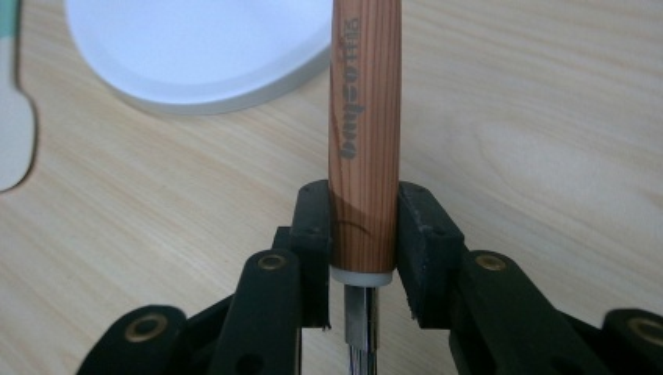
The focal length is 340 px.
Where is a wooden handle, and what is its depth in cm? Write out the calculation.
Position in the image: (365, 102)
Edge pixels: (330, 135), (398, 137)
Span in pixels = √((398 - 330)² + (137 - 135)²) = 68 px
Physical span ≈ 1.7 cm
Depth = focal length · physical span / span in pixels = 340 · 1.7 / 68 = 8.5 cm
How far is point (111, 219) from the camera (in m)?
0.185
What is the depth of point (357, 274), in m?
0.087
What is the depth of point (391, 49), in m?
0.085
